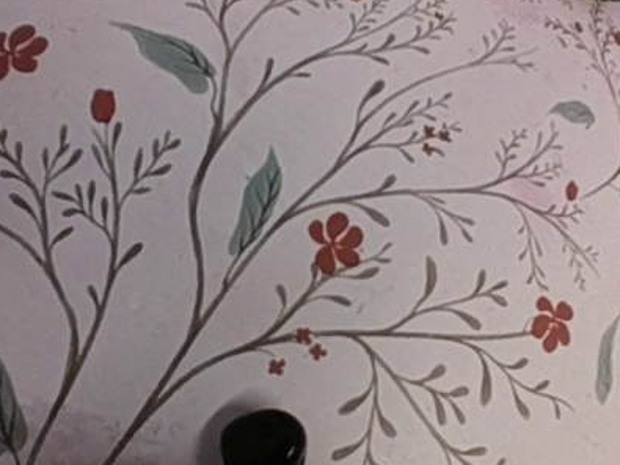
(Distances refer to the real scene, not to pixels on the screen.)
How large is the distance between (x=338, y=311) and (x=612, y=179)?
126 mm

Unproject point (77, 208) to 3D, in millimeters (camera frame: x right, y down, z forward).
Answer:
(-52, -6, 113)

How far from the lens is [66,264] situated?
0.109m

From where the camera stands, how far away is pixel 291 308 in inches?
4.86

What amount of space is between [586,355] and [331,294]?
0.089 metres

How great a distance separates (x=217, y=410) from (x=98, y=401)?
26 mm

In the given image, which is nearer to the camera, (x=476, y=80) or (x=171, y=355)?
(x=171, y=355)

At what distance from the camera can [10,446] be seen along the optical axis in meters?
0.093

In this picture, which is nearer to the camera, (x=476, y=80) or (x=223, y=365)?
(x=223, y=365)

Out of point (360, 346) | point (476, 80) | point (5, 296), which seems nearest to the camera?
point (5, 296)

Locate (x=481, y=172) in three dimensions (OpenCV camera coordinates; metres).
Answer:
(0.052, -0.018, 0.156)

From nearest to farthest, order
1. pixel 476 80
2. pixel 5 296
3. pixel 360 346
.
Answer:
pixel 5 296
pixel 360 346
pixel 476 80

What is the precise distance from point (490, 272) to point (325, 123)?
0.062 metres

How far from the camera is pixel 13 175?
0.359 feet

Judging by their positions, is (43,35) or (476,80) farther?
(476,80)

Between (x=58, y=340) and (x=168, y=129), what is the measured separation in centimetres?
5.6

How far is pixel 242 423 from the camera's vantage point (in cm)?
10.6

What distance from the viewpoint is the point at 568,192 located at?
0.168 meters

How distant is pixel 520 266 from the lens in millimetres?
151

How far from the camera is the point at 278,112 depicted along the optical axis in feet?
0.451

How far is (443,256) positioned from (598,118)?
0.340ft

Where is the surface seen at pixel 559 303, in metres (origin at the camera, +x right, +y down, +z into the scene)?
(0.077, 0.022, 0.153)

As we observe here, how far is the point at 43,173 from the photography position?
0.368ft
